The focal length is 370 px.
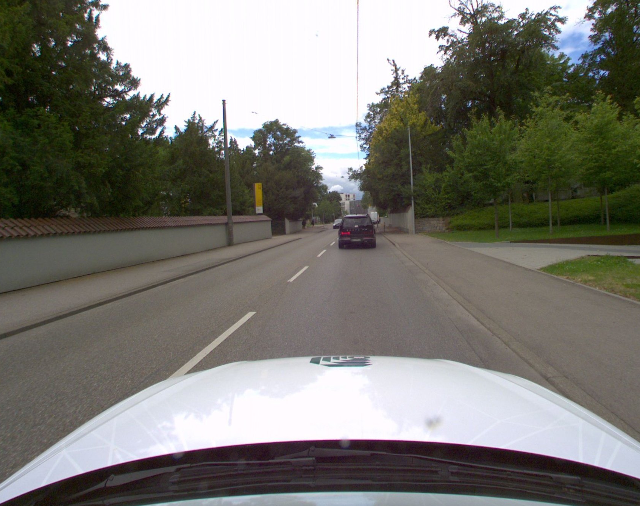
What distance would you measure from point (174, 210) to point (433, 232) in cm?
1829

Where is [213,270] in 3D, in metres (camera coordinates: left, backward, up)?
(3.74, -13.25, -0.57)

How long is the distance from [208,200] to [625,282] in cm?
2551

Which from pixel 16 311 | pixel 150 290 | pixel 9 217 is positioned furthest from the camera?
pixel 9 217

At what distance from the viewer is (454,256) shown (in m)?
12.9

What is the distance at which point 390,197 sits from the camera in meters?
30.2

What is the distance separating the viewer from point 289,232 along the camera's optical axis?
4339cm

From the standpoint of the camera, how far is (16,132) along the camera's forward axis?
980 centimetres

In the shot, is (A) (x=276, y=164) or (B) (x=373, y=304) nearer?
(B) (x=373, y=304)

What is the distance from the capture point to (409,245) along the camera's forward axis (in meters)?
19.1

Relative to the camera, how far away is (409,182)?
30362mm

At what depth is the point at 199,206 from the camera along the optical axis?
971 inches

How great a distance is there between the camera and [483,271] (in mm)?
9805

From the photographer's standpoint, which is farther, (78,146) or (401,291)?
(78,146)

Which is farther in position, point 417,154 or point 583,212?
point 417,154

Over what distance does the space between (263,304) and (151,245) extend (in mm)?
10464

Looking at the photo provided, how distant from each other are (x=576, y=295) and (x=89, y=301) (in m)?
9.39

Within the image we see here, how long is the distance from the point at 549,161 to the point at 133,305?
63.2 feet

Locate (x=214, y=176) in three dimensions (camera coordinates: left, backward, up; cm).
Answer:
(696, -2455, 508)

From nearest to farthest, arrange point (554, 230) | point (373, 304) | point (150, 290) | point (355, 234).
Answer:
1. point (373, 304)
2. point (150, 290)
3. point (355, 234)
4. point (554, 230)

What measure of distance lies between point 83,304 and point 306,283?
457cm

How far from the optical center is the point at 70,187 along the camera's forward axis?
11.4m

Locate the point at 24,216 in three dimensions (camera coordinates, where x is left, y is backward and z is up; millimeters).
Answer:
(8639, -11119, 1082)
